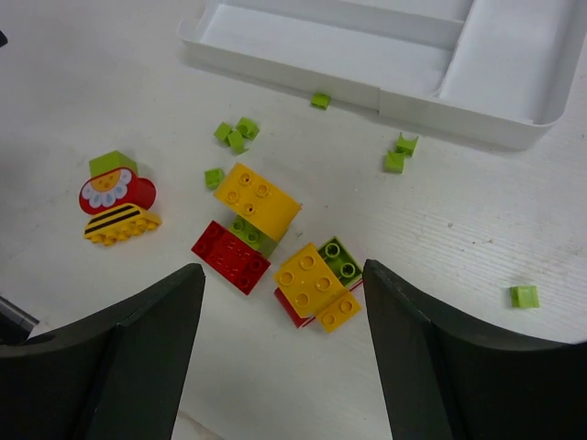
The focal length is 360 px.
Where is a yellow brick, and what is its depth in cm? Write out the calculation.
Pixel: (249, 194)
Endpoints: (226, 177), (289, 223)
Size in the image = sqrt((289 - 226)^2 + (223 - 177)^2) = 78 px
Physical size: about 5.7 cm
Distance from the camera = focal length * physical size / size in the image = 360 * 5.7 / 78 = 26.3 cm
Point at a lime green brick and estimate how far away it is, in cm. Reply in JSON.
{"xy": [525, 295], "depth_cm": 26.4}
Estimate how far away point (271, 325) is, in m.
0.31
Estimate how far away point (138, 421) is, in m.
0.09
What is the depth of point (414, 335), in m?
0.09
